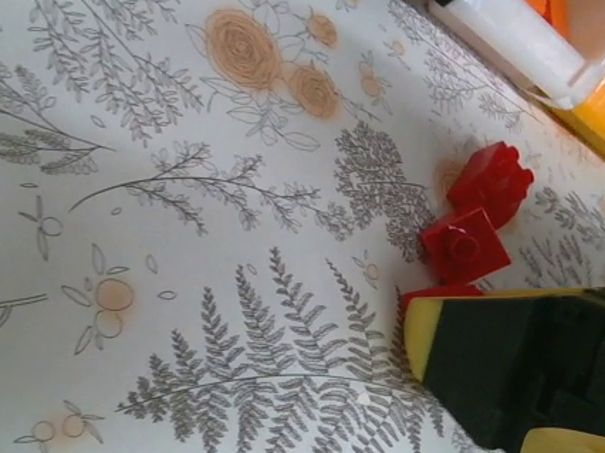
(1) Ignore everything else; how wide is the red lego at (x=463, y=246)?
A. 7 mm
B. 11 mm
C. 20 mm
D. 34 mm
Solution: D.
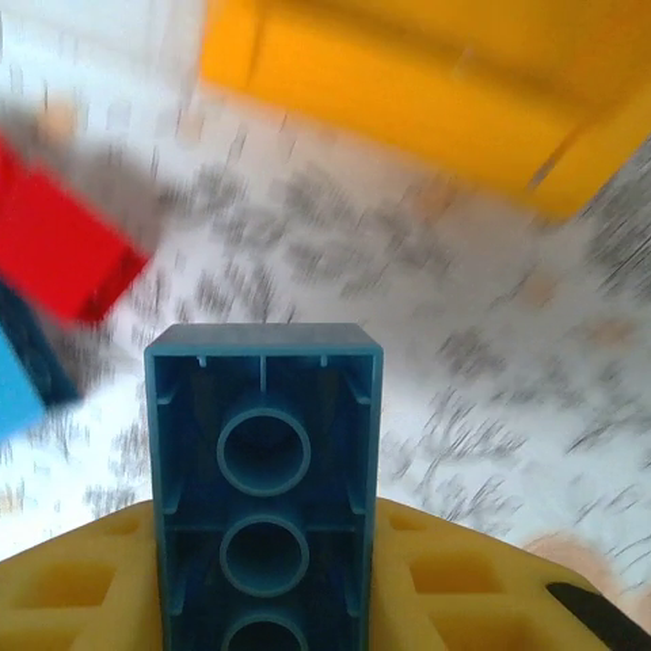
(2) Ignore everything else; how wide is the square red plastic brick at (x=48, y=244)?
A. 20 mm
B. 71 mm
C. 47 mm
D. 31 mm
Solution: D.
